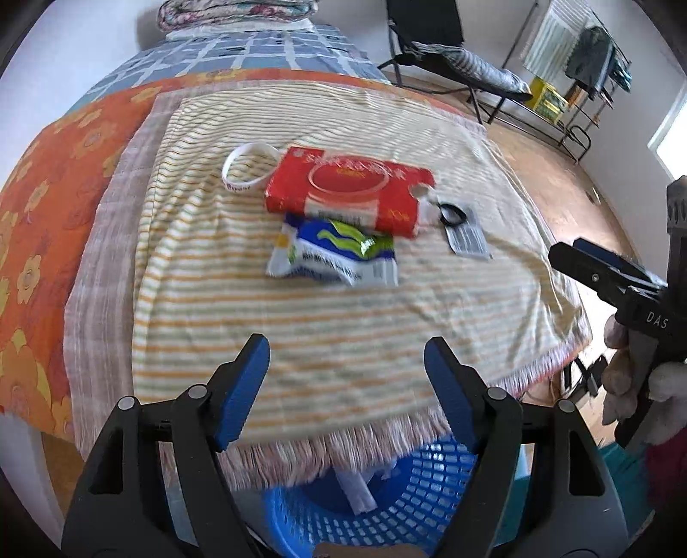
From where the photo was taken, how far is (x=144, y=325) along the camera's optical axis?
152 mm

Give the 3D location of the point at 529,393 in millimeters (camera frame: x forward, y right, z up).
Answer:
(535, 506, -335)

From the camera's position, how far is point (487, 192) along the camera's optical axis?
13.68 inches

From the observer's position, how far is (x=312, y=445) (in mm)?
154

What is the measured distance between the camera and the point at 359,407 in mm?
170

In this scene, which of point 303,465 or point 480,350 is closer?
point 303,465

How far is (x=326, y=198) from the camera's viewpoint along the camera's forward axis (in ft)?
0.721

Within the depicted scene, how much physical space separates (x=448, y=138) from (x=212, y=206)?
0.391 meters

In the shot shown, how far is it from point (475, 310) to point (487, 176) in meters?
0.260

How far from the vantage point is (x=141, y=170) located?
8.79 inches

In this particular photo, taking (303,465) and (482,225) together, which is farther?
(482,225)

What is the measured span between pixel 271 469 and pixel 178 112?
426mm

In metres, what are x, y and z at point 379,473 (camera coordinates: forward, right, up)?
(0.362, 0.062, -0.355)

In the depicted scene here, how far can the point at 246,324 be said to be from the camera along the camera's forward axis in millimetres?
179

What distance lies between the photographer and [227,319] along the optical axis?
177mm

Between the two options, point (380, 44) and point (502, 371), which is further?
point (380, 44)

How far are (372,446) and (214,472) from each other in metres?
0.151

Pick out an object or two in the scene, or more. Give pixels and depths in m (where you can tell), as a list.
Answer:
- grey barcode packet (467, 234): 0.280 m
- black hair band (451, 213)
- white wristband (249, 168): 0.249 m
- torn red carton (349, 189): 0.227 m
- striped cloth (326, 326): 0.195 m
- blue mesh basket (411, 506)
